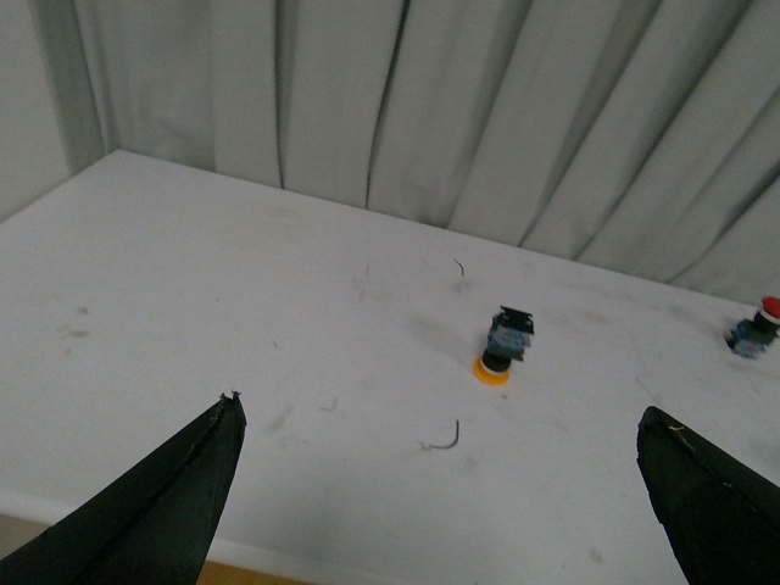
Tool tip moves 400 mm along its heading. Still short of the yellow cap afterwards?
No
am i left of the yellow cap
Yes
